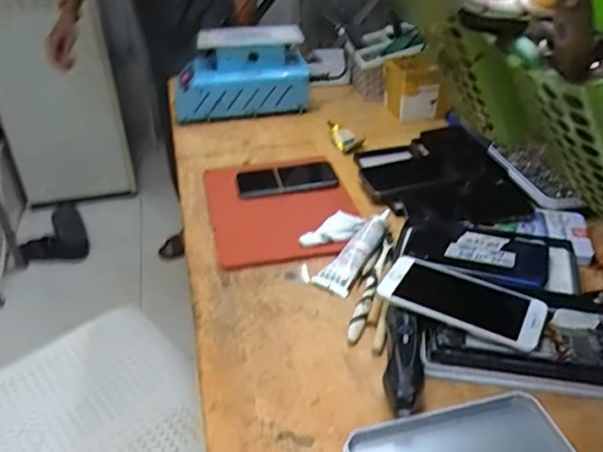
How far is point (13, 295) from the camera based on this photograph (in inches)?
63.83

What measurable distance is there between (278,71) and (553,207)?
49.2cm

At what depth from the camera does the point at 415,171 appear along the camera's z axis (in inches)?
31.75

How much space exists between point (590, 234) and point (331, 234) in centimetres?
31.8

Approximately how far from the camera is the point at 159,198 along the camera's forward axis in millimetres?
1877

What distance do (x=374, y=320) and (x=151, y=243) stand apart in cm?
131.8

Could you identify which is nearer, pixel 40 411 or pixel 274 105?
pixel 40 411

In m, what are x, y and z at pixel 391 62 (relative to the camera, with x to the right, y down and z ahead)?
(0.154, -0.278, 0.935)

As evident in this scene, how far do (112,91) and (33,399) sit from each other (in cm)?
100.6

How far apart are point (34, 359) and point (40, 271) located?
86.1 cm

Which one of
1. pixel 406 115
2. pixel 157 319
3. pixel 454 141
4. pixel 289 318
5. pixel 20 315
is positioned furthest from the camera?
pixel 20 315

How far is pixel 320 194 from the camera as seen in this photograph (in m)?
0.747

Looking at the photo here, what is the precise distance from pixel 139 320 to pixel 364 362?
537mm

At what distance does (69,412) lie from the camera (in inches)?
33.11

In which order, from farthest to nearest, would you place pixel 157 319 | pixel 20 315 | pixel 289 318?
pixel 20 315, pixel 157 319, pixel 289 318

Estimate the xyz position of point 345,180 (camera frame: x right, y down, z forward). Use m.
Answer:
(0.065, -0.067, 0.818)

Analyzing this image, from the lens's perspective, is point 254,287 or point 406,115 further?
point 406,115

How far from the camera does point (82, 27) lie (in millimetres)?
1253

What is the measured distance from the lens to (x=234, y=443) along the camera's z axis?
457mm

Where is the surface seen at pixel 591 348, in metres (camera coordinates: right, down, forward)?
(0.262, 0.111, 0.496)

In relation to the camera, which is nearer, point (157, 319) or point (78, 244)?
point (157, 319)

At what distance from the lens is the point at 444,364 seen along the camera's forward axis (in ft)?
1.645

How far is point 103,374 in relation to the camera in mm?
884
